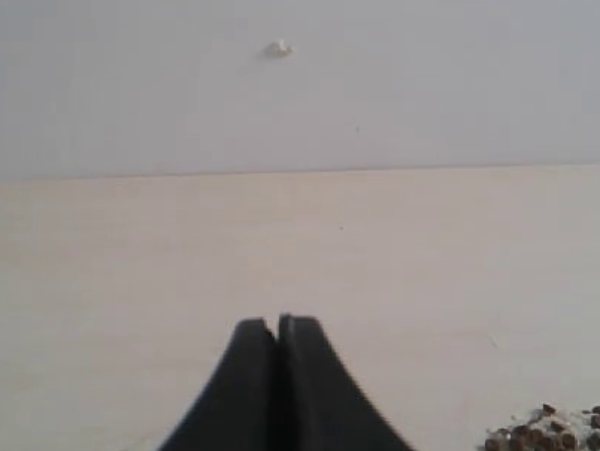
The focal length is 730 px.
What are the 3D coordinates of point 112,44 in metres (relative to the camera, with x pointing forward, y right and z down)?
(0.619, -0.161, -0.156)

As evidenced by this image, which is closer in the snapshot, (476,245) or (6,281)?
(6,281)

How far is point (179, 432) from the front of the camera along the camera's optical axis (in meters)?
0.084

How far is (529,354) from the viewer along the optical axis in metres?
0.488

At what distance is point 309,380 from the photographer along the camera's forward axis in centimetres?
9.5

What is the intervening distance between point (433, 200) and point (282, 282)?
209mm

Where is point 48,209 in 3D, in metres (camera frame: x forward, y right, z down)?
(0.626, -0.217, -0.013)

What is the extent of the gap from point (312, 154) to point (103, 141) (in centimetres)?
20.1

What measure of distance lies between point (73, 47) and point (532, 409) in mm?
450

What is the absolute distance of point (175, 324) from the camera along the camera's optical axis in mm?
491

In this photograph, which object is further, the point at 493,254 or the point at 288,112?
the point at 288,112

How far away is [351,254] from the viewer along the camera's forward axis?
1.929 ft

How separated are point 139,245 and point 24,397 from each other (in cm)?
18.0

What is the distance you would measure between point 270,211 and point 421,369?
0.757 feet

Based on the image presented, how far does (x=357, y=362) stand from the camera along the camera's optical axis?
0.469m

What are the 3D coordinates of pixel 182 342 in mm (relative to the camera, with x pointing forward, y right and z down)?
(474, -75, 75)

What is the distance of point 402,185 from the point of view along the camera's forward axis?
714 mm

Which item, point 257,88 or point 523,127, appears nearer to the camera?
point 257,88

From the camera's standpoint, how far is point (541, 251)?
0.613 metres

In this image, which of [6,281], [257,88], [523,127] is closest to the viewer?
[6,281]

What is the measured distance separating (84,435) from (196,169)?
34.5cm

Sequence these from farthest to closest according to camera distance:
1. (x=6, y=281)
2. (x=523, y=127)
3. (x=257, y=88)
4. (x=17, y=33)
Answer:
1. (x=523, y=127)
2. (x=257, y=88)
3. (x=17, y=33)
4. (x=6, y=281)

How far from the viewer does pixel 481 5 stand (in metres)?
0.678
